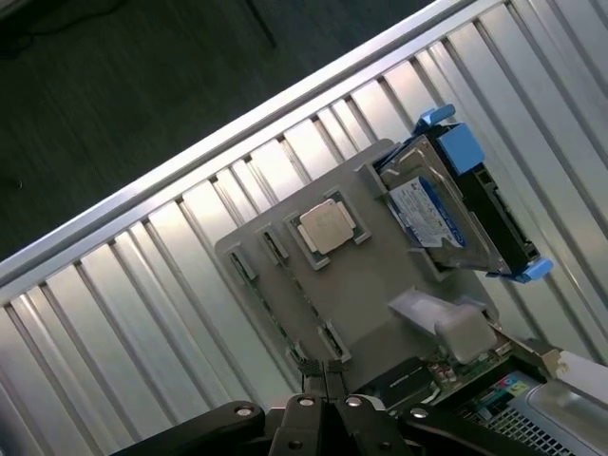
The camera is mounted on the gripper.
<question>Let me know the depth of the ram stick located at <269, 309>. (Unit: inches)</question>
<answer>14.2 in.</answer>
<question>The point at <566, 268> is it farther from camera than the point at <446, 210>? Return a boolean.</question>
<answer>True</answer>
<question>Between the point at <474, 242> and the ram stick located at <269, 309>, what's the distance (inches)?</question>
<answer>7.8 in.</answer>
